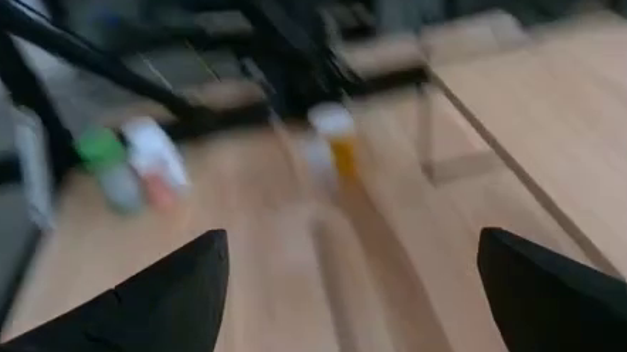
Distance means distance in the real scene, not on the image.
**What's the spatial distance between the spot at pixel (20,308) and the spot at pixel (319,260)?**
30.7 cm

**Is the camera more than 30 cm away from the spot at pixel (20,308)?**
yes

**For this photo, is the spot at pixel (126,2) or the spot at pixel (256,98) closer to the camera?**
the spot at pixel (256,98)

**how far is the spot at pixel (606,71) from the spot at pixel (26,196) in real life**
68.7 cm

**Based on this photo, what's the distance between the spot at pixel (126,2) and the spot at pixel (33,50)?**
49.0 cm

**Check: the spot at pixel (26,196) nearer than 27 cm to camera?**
no

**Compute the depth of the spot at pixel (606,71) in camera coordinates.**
36.7 cm

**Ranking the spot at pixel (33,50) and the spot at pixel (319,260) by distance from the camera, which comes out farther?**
the spot at pixel (33,50)

